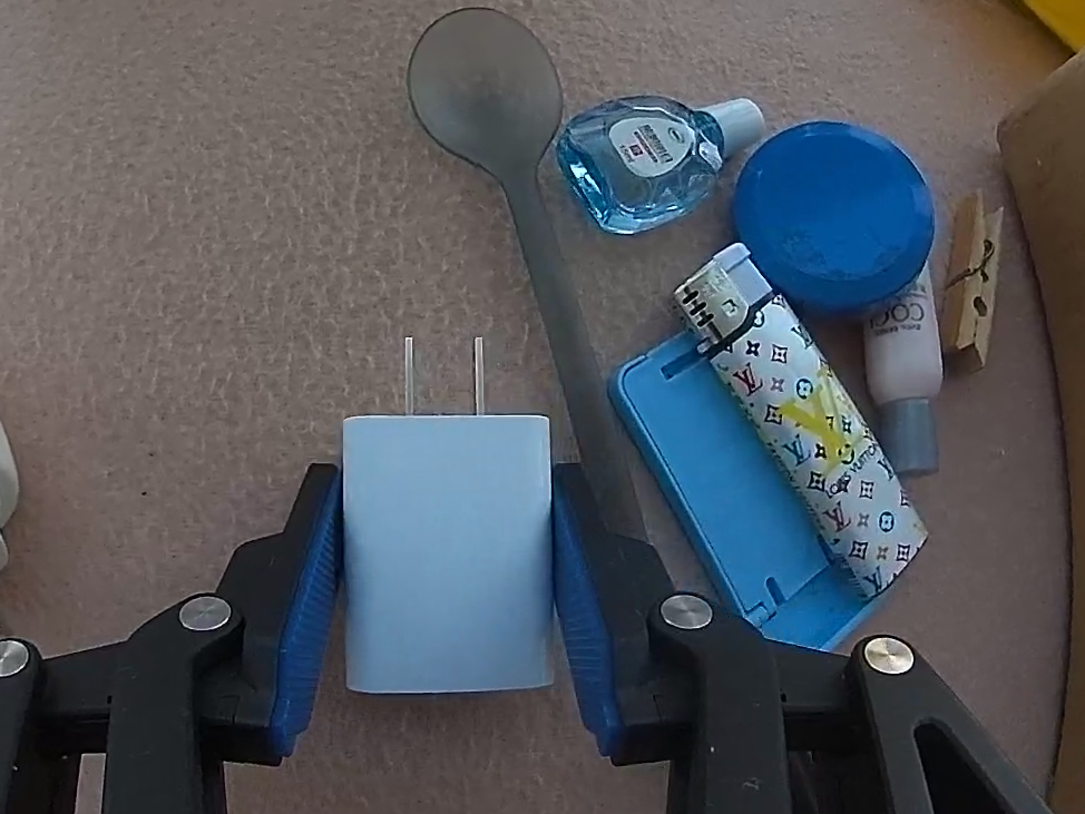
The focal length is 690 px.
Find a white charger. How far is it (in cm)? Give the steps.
Pixel: (443, 498)
Opposite edges: (344, 516), (551, 514)
Size in pixels = sqrt((551 - 344)**2 + (516 - 514)**2) = 207 px
True size ~ 3.3 cm
Distance = focal length * true size / size in pixels = 690 * 3.3 / 207 = 11.0 cm
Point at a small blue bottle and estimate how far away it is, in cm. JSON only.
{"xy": [641, 160], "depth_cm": 13.7}
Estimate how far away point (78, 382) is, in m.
0.13
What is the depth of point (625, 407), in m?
0.13
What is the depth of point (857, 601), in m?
0.12
